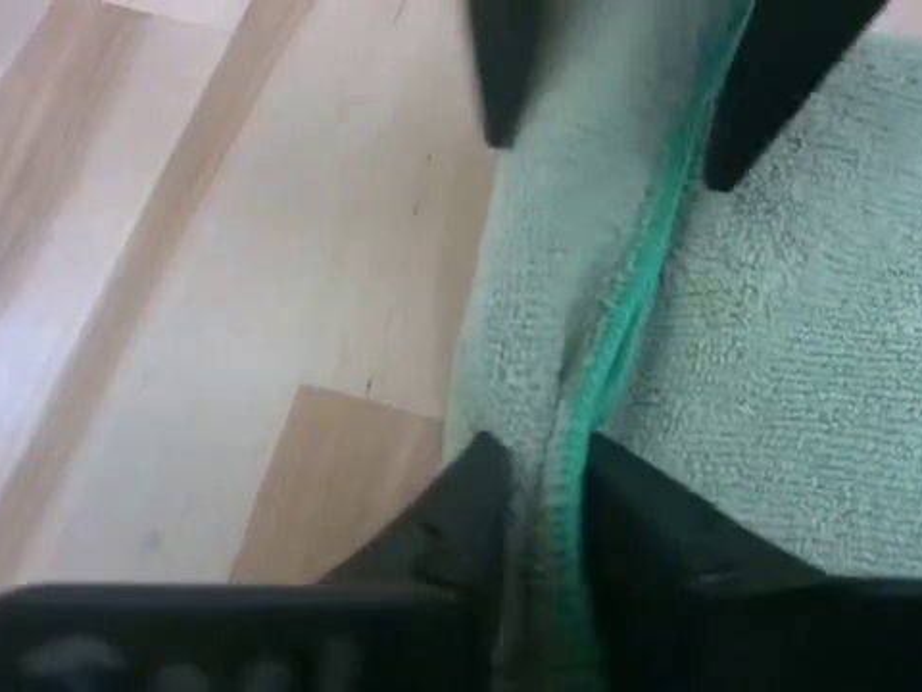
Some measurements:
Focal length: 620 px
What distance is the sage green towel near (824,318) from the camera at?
121 millimeters
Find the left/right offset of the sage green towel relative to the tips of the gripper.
Right: 58 millimeters
